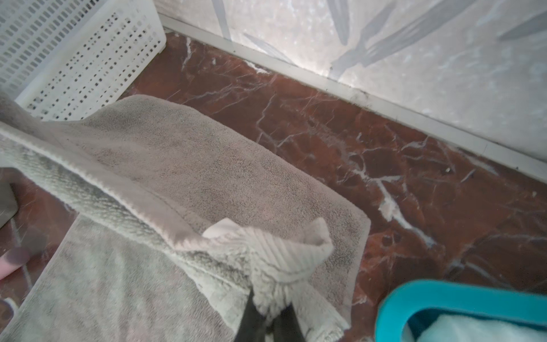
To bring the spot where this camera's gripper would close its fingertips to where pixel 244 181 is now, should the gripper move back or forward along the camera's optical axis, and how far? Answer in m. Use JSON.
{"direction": "forward", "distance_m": 0.119}

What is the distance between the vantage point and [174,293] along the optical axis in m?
0.238

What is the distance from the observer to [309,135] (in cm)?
26.2

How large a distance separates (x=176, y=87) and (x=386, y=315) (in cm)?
37.1

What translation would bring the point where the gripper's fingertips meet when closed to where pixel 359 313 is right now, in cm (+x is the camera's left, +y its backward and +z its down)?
(-10.0, -11.1, 9.1)

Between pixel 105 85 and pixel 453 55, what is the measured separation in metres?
0.448

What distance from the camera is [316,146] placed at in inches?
10.12

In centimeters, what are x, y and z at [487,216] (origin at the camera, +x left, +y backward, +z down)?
(-23.7, -20.7, 4.4)

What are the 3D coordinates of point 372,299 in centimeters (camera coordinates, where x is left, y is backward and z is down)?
(-11.4, -20.6, 12.8)

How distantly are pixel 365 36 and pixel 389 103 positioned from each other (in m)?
0.090

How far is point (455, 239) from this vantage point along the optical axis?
20.7cm

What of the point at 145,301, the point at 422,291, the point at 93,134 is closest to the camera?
the point at 422,291

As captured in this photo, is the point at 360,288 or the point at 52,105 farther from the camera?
the point at 52,105

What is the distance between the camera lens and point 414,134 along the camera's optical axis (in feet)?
0.785

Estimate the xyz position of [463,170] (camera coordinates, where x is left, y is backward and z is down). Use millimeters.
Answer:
(-226, -222, -2)

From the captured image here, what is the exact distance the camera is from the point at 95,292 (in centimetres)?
25.8

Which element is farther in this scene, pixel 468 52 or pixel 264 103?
pixel 264 103

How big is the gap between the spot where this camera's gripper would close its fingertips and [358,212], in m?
0.169

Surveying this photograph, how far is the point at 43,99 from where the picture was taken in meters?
0.241

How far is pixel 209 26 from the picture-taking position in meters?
0.348

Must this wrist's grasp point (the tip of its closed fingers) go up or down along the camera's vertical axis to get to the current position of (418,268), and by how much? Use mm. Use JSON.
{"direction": "down", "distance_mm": 47}

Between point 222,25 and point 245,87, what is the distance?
12.6 cm

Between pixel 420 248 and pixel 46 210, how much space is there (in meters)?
0.527

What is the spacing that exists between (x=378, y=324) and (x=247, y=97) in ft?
0.916

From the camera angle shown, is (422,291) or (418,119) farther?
(418,119)

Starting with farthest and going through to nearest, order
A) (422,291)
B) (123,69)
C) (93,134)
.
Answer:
(123,69)
(93,134)
(422,291)

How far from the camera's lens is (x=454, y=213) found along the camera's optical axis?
0.213 metres
